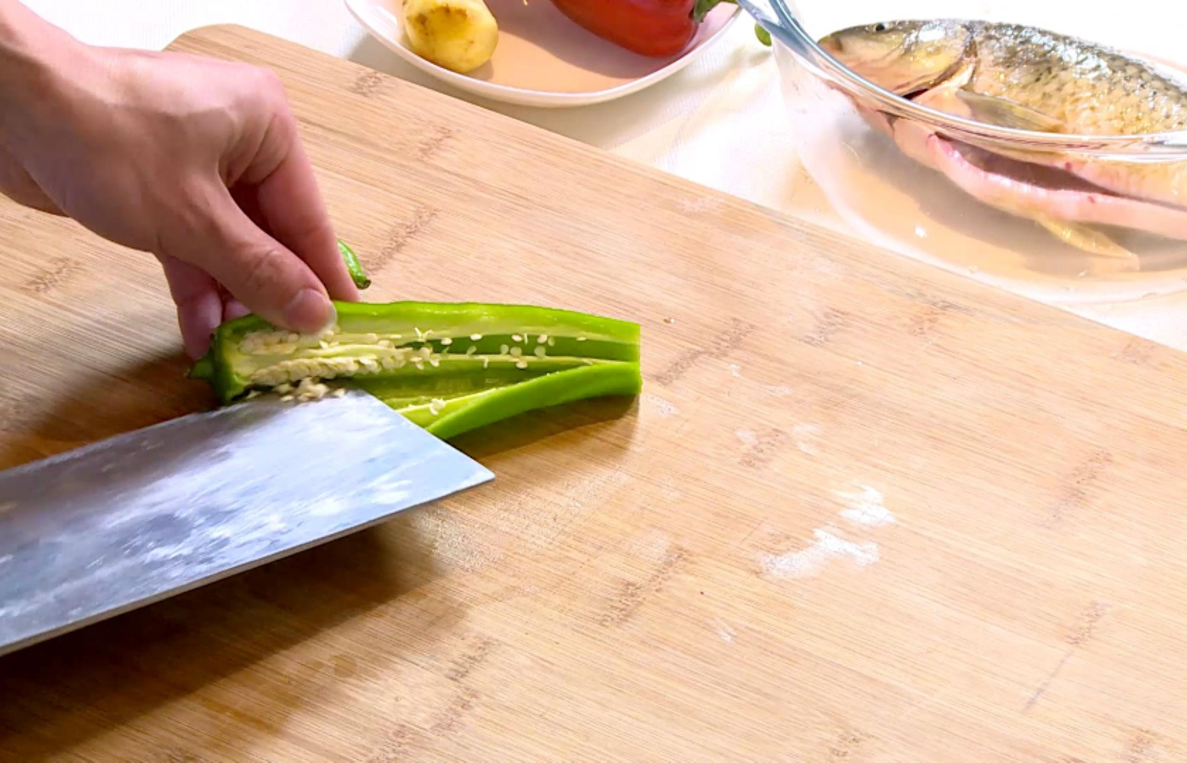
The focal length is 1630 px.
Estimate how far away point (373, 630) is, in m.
0.484
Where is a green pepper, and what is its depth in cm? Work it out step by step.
Pixel: (431, 356)
Edge pixels: (202, 356), (635, 361)
Size in pixels = √((635 − 202)² + (361 − 356)²) = 433 px
Real size ≈ 14.0 cm
Distance = focal length × real size ÷ size in pixels = 1630 × 14.0 ÷ 433 = 52.7 cm
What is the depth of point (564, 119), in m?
0.672
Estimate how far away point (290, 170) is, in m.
0.514
